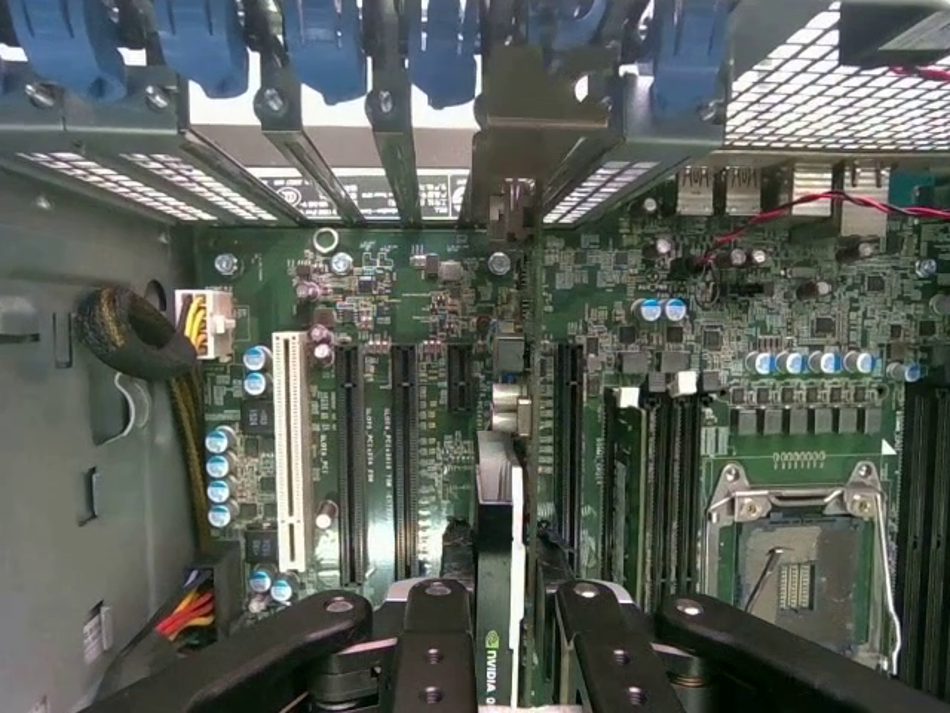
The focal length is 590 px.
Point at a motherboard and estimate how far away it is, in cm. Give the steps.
Pixel: (698, 415)
Edge pixels: (209, 472), (903, 443)
Size in pixels = sqrt((903 - 209)**2 + (472 - 443)**2) = 695 px
Real size ~ 27.2 cm
Depth = focal length * real size / size in pixels = 590 * 27.2 / 695 = 23.1 cm
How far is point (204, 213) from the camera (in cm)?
18.7
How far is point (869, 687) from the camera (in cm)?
7.6
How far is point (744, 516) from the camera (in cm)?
22.7
